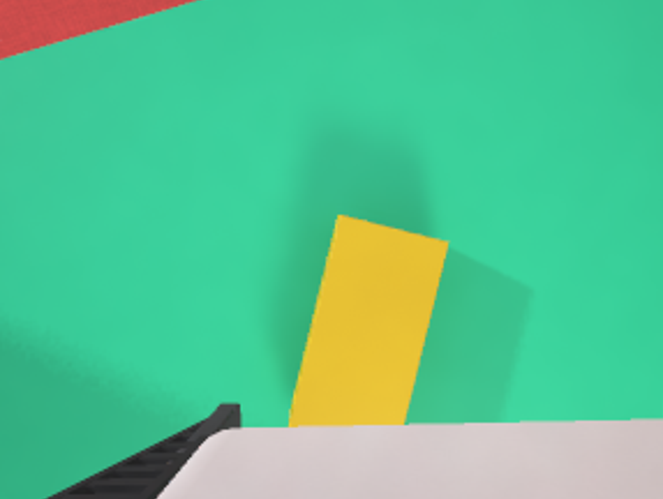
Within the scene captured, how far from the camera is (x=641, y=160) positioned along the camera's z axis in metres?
0.229

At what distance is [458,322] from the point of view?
0.231m

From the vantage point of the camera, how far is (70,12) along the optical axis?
3.635 feet

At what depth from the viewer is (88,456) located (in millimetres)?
230

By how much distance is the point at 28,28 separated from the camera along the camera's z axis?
1.108 metres

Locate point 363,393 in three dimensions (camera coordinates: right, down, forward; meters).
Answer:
(0.016, 0.063, 0.206)

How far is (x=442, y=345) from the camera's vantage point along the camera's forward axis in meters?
0.231

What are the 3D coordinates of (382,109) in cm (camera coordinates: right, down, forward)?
(2.6, -6.5, 22.5)

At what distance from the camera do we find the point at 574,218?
0.229 metres

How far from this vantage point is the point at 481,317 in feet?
0.758
